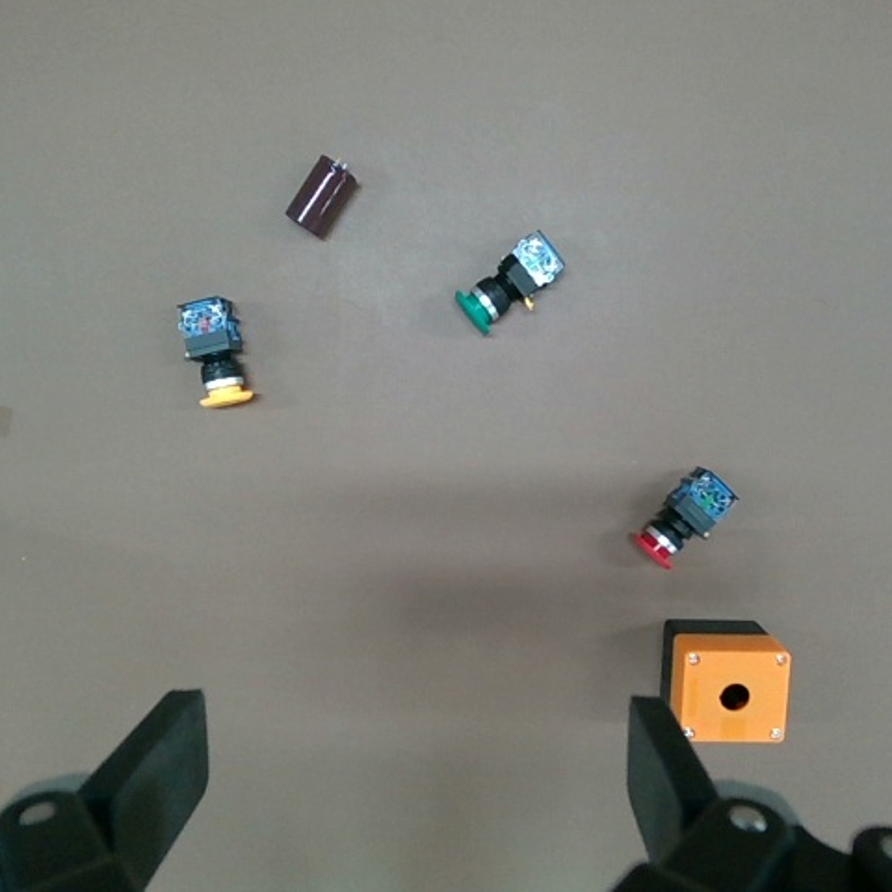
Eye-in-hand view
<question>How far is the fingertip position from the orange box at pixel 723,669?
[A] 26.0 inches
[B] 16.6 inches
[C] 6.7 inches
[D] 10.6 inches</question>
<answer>B</answer>
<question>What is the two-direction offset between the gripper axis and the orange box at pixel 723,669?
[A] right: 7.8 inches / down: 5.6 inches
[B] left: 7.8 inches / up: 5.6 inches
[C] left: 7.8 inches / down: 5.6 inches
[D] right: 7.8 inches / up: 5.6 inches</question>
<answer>A</answer>
